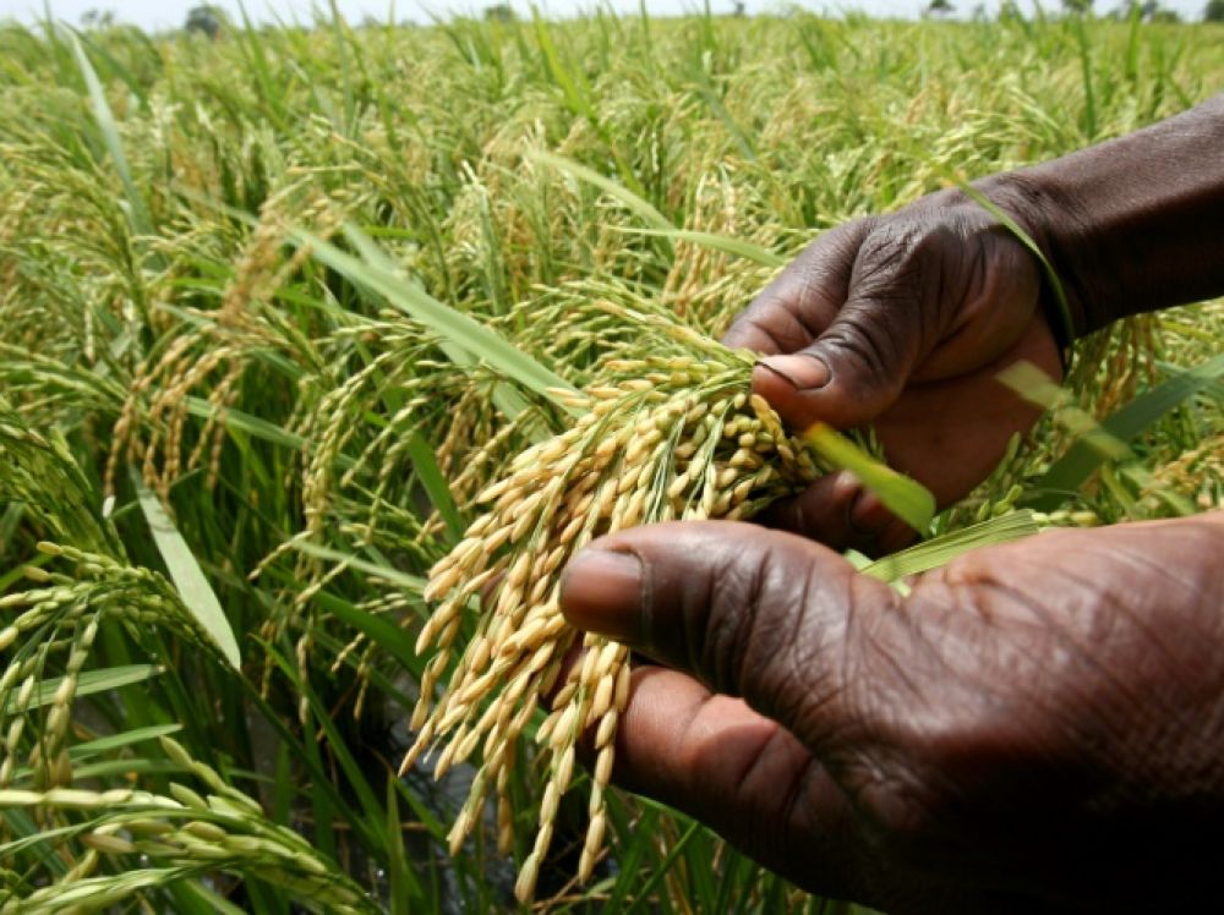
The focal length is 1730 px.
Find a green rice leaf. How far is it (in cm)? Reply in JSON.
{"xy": [436, 314], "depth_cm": 70.6}
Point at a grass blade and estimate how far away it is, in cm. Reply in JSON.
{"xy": [189, 574], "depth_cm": 72.0}
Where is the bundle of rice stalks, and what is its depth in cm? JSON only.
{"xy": [546, 525], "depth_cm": 61.2}
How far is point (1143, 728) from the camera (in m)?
0.525
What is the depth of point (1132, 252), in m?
0.789
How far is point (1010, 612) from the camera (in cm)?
53.4
